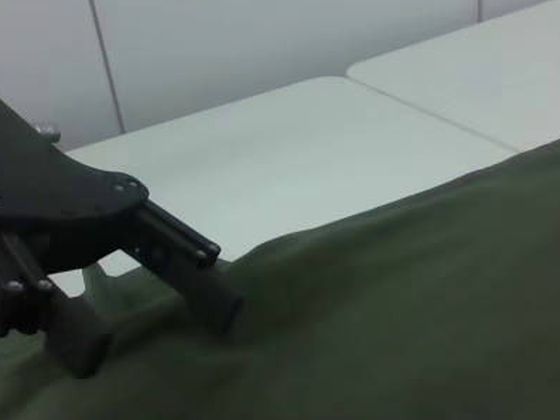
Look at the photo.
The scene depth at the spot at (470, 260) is 499 mm.
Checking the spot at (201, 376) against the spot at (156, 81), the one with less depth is the spot at (201, 376).
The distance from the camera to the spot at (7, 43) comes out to 757 mm.
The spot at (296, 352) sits 444 mm from the camera.
